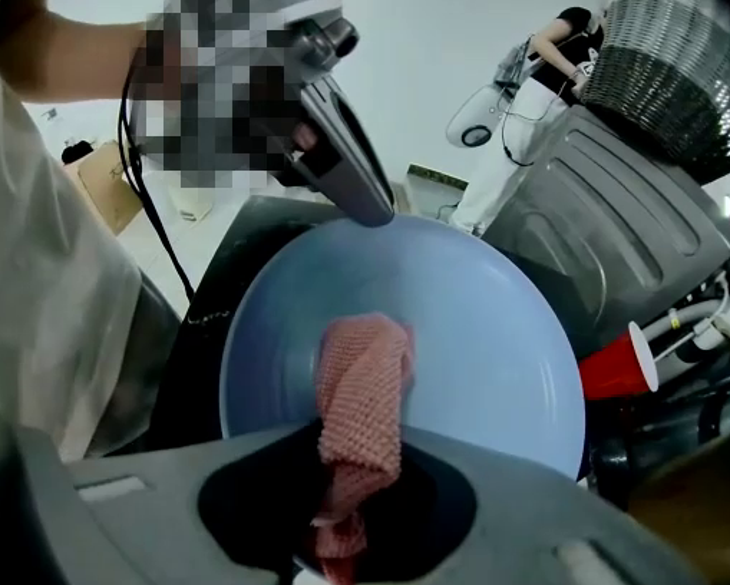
Estimate how far from the lens the point at column 260, row 210 is.
19.5 cm
Which is farther away in this picture, the point at column 455, row 164 or the point at column 212, row 243?
the point at column 455, row 164
Compare the depth of the point at column 233, row 430 and the point at column 293, row 116. Which is farther?
the point at column 293, row 116
How much is the distance from the point at column 212, row 243 to the point at column 461, row 367?
155.3 cm
